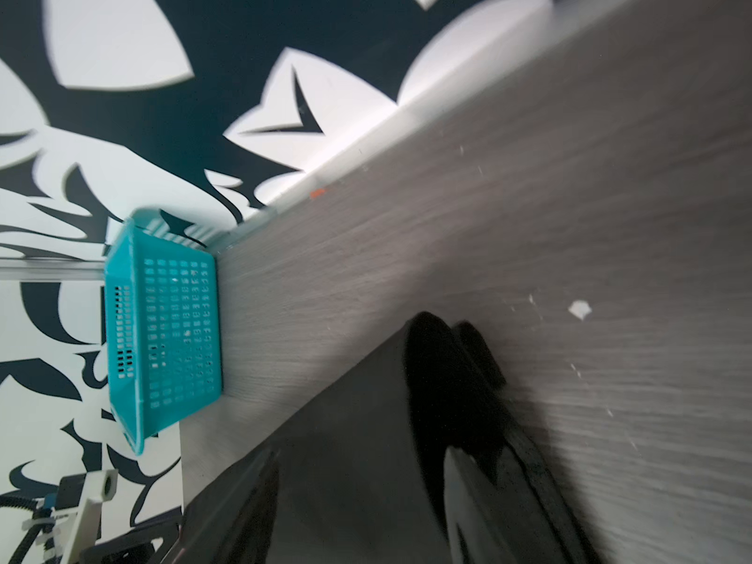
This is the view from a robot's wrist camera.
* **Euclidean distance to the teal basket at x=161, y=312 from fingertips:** 15 inches
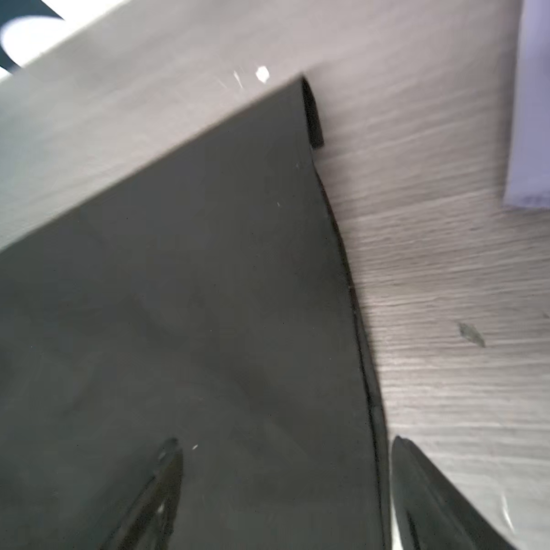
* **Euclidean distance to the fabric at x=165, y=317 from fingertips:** 5 inches
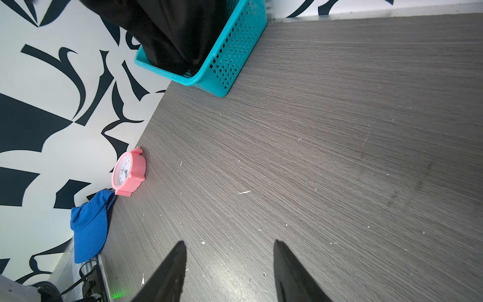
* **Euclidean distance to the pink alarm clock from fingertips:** 18 inches
